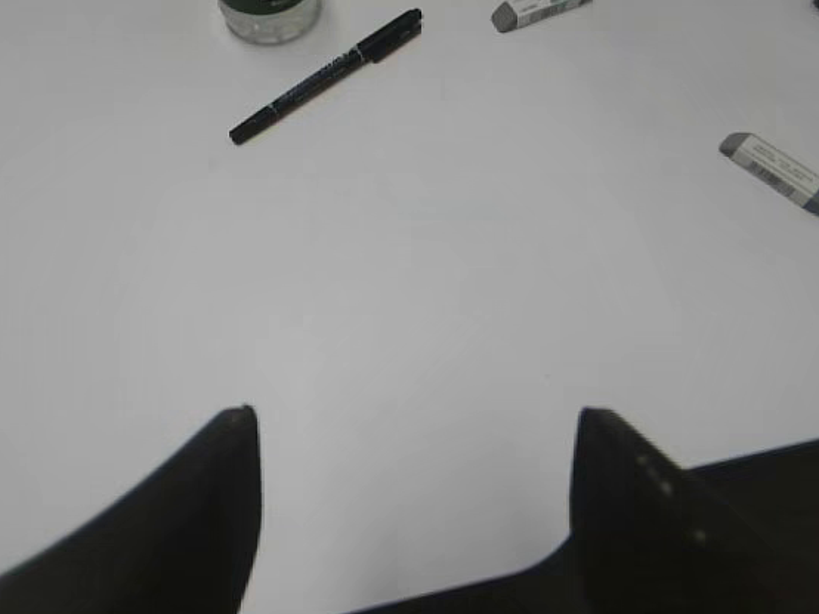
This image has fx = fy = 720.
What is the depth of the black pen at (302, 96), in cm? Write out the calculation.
Physical size ≈ 13.9 cm
Opposite edges: (234, 142), (422, 16)
Size in the image = √((422 − 234)² + (142 − 16)²) = 226 px
Distance from the camera = focal length × physical size ÷ size in the image = 720 × 13.9 ÷ 226 = 44.3 cm
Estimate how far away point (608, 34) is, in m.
0.450
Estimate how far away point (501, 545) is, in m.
0.313
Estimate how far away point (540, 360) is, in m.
0.352
